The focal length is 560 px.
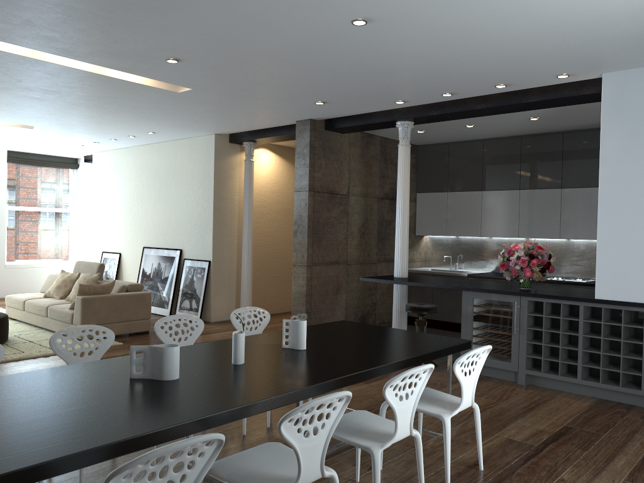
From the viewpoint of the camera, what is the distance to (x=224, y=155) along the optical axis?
897 centimetres

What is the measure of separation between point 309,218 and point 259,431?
149 inches

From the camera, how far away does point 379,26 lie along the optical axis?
13.3 ft

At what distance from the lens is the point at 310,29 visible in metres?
4.15

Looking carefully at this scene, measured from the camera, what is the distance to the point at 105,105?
694 centimetres

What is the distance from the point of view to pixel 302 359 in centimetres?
331

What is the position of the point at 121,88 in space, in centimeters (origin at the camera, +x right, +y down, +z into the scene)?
(-220, -167, 609)

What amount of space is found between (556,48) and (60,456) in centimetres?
440

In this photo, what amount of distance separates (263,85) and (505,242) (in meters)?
4.92

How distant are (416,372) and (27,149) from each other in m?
11.1

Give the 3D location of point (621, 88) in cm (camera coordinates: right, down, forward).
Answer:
(267, -137, 499)

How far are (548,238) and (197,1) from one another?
242 inches

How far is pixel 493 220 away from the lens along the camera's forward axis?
338 inches

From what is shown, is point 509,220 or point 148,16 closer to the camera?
point 148,16

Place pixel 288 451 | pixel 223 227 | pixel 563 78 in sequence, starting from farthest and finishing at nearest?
pixel 223 227 → pixel 563 78 → pixel 288 451

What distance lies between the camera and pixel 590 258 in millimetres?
8002

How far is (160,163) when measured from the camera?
9823mm

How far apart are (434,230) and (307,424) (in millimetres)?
7280

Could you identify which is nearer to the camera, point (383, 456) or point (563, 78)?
point (383, 456)

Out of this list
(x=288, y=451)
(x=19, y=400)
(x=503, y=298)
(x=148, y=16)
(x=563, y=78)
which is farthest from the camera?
(x=503, y=298)

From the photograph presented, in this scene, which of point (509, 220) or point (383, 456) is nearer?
point (383, 456)

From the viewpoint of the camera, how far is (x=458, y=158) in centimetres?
896

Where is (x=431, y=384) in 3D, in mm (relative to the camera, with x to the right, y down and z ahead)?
(1084, 1421, 5539)
